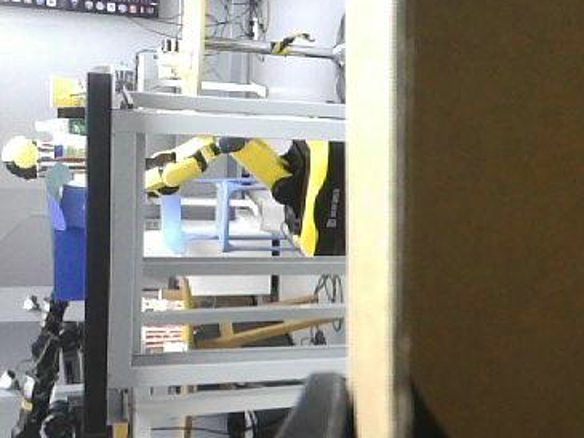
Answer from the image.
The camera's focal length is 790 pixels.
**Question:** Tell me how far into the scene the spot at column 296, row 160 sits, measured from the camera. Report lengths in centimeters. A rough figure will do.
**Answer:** In this image, the depth of the spot at column 296, row 160 is roughly 349 centimeters.

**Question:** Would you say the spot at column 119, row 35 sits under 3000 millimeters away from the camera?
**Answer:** no

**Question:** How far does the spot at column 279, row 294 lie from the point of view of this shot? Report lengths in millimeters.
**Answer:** The distance from the camera to the spot at column 279, row 294 is 4259 millimeters.

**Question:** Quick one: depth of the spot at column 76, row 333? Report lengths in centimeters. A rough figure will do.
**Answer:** The z-distance from the camera to the spot at column 76, row 333 is 215 centimeters.

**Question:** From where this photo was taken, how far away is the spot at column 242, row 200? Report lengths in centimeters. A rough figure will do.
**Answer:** The camera sees the spot at column 242, row 200 at a depth of 485 centimeters.

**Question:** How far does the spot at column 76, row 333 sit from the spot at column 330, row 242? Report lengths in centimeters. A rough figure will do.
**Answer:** The vector from the spot at column 330, row 242 to the spot at column 76, row 333 has a length of 139 centimeters.

